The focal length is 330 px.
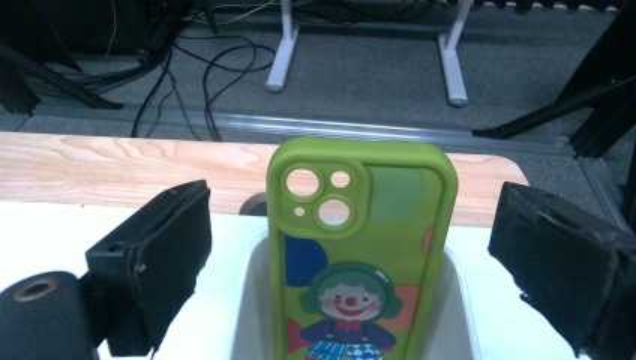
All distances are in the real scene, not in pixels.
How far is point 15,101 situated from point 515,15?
89.45 inches

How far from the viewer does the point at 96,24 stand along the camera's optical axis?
4.055 feet

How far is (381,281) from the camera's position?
0.493 feet

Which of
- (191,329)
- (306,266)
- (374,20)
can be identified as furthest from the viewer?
(374,20)

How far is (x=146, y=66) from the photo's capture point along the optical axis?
1.386 m

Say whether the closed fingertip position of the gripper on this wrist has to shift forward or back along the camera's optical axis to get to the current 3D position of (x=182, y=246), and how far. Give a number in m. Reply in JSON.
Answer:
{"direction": "back", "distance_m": 0.036}

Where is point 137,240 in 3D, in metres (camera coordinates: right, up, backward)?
(-0.035, -0.012, -0.064)

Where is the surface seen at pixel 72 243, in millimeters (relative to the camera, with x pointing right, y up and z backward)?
(-190, -50, -251)

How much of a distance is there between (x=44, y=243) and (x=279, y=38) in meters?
1.492

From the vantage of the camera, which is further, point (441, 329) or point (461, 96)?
point (461, 96)

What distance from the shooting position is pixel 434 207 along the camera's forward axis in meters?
0.133

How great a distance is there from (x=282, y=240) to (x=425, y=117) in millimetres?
1250

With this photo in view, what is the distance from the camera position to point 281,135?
1.214 m

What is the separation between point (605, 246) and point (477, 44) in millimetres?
1786

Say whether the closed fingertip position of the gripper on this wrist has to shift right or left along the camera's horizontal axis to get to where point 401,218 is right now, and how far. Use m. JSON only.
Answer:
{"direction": "right", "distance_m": 0.026}

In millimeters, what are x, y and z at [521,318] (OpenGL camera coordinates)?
(142, -97, -224)

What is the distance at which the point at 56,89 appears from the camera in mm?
1270

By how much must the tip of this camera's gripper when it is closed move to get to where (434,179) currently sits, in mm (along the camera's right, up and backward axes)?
(37, 8, -16)

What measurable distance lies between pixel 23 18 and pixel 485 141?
161.8 cm

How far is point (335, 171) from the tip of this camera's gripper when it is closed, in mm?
19

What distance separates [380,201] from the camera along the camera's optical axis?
133mm

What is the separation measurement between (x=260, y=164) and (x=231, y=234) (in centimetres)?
9.1

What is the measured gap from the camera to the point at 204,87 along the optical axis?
1.351 metres

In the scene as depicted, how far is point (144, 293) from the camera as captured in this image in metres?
0.063

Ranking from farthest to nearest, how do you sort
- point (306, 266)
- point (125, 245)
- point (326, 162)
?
point (306, 266), point (326, 162), point (125, 245)

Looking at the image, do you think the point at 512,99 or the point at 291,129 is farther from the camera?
the point at 512,99
